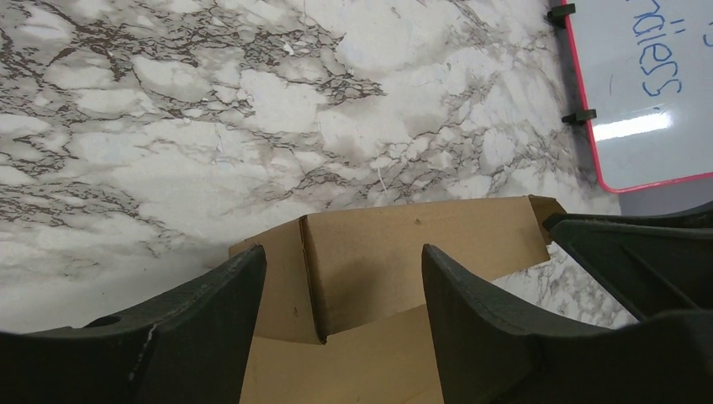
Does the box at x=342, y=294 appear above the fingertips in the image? No.
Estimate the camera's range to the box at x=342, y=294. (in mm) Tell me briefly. It's 147 millimetres away.
